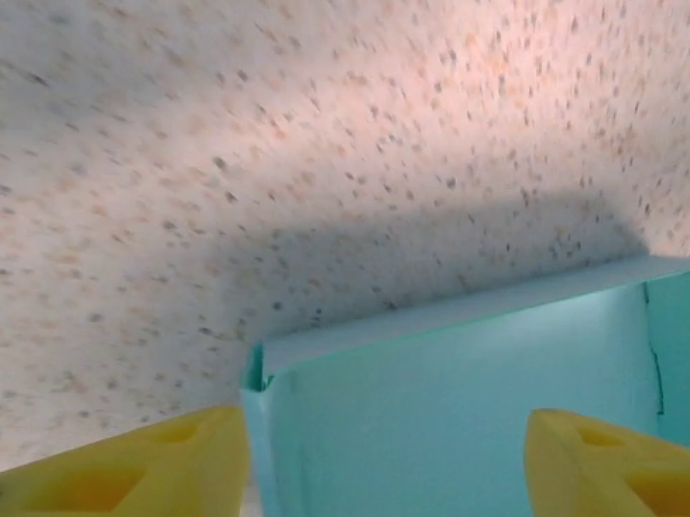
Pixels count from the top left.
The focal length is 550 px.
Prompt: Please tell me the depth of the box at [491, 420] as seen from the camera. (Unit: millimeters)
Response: 203

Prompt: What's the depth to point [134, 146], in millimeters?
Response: 182

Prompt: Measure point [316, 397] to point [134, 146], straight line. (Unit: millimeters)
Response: 104

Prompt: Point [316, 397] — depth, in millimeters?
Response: 194

